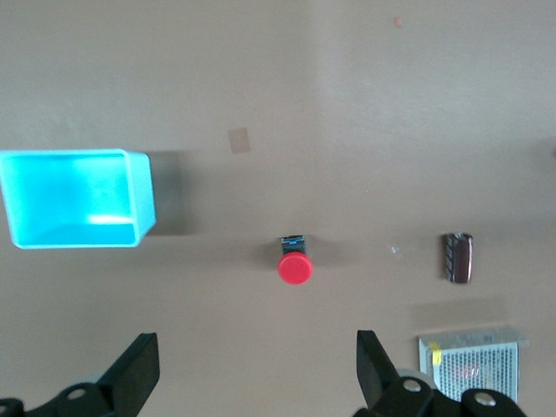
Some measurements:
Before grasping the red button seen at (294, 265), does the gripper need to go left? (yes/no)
No.

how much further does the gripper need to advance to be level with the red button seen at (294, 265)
20.9 centimetres.

